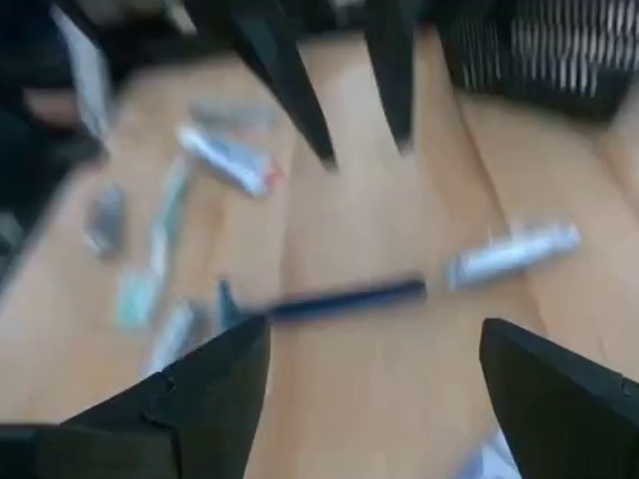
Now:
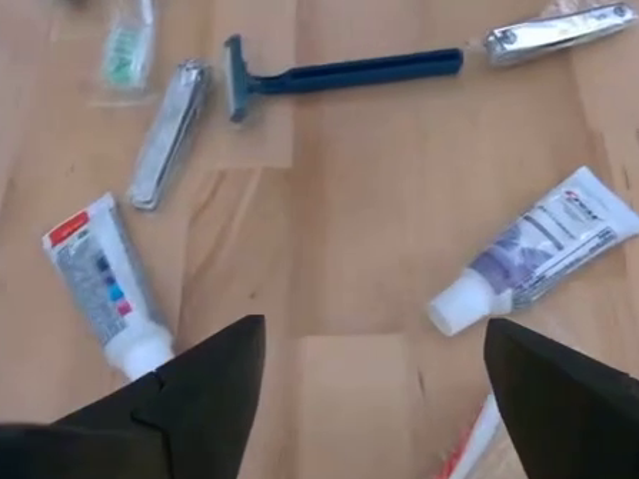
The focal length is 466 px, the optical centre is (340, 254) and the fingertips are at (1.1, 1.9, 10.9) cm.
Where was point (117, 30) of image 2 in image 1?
[129, 282]
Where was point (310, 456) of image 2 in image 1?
out of view
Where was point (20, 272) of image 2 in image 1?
out of view
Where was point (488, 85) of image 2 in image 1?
[451, 308]
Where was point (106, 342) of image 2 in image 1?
out of view
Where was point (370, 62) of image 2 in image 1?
[345, 296]
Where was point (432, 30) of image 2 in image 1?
[400, 265]
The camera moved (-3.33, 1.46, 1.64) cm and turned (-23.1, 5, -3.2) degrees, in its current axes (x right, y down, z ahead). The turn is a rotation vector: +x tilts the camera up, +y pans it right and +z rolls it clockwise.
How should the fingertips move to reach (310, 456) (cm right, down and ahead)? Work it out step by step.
In image 1: out of view, so can't triangulate
Estimated depth ~ 16.9 cm
Right of the camera = (x - centre x) * depth / focal length = (310 - 340) * 16.9 / 466 = -1.1 cm
Down from the camera = (y - centre y) * depth / focal length = (456 - 254) * 16.9 / 466 = 7.3 cm
Offset = (right, down, depth) - fingertips = (-1.1, 7.3, 16.9) - (1.1, 1.9, 10.9) = (-2.2, 5.4, 6.0) cm
Between the fingers? no
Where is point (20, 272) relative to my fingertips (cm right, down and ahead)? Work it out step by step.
In image 1: out of view, so can't triangulate
Estimated depth ~ 20.3 cm
Right of the camera ~ -14.1 cm
Down from the camera ~ 0.8 cm
Offset = (right, down, depth) - fingertips = (-14.1, 0.8, 20.3) - (1.1, 1.9, 10.9) = (-15.2, -1.1, 9.4) cm
Between the fingers? no
